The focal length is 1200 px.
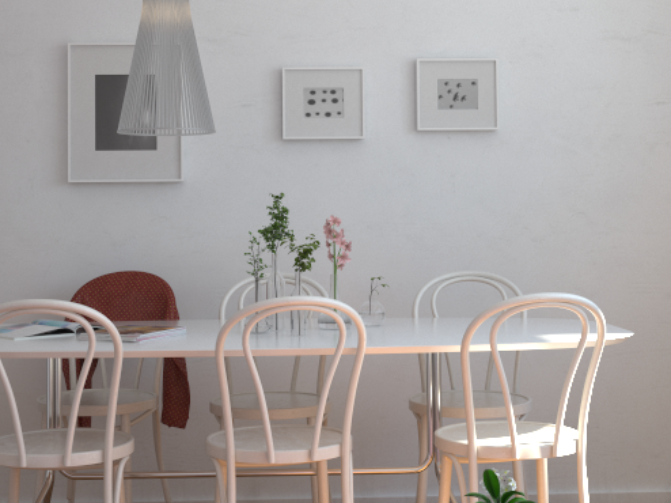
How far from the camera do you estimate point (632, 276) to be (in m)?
4.65

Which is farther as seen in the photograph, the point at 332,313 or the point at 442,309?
the point at 442,309

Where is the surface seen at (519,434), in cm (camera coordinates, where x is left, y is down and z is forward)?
(-51, 50, 337)

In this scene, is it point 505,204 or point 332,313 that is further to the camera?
point 505,204

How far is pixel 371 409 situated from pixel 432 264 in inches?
23.5

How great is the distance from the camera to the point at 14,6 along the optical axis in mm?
4504

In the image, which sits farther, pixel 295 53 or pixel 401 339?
pixel 295 53

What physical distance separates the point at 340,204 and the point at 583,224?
94 centimetres

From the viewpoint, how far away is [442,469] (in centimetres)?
344

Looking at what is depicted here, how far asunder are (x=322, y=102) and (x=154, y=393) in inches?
49.2

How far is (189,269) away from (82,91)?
0.78 metres

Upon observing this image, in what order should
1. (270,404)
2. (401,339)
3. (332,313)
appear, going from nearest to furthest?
(332,313), (401,339), (270,404)

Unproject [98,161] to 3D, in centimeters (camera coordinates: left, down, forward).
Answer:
(89, -34, 449)

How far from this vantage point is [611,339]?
3.36 meters

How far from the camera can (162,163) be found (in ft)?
14.8

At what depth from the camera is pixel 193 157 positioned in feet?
14.9

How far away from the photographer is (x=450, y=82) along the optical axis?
4551 millimetres

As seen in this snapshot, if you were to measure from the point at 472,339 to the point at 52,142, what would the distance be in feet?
6.45

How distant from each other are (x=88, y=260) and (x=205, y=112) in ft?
4.09

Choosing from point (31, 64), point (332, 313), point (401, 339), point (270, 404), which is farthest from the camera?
point (31, 64)

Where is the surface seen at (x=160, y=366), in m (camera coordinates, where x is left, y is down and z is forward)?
(0.61, 0.40, 4.21)

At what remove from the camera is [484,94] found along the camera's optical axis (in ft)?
15.0

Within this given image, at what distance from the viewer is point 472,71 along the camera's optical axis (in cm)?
456
